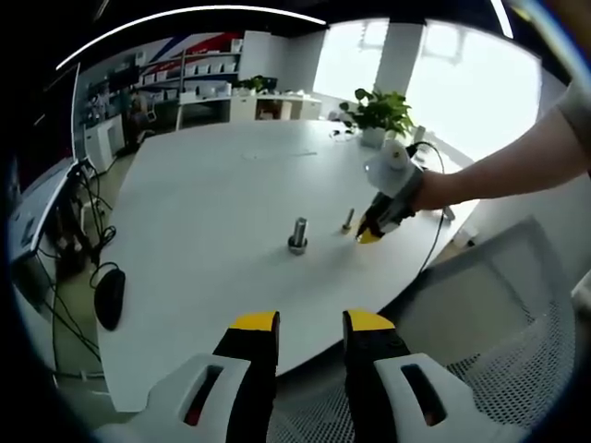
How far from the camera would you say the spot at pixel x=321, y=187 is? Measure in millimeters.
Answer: 546
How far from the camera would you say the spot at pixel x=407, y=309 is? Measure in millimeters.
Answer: 296
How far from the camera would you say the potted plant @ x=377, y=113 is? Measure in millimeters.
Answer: 844
